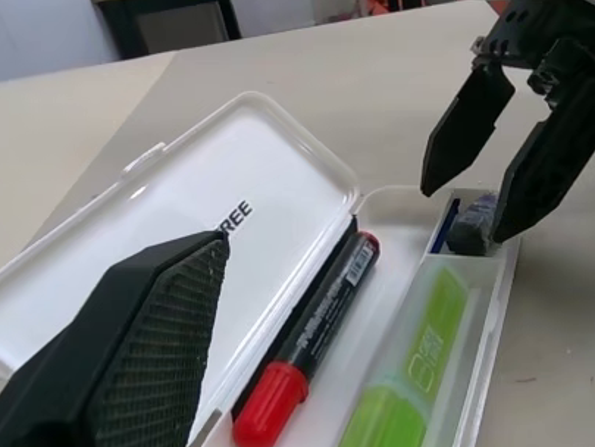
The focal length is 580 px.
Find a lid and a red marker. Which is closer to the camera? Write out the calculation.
Lid: at (249, 175), depth ≈ 30.2 cm
Red marker: at (282, 388), depth ≈ 22.9 cm
Comparison: 22.9 < 30.2
Closer to the camera: red marker
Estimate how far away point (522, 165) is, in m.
0.24
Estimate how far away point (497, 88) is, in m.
0.28
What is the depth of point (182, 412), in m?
0.08
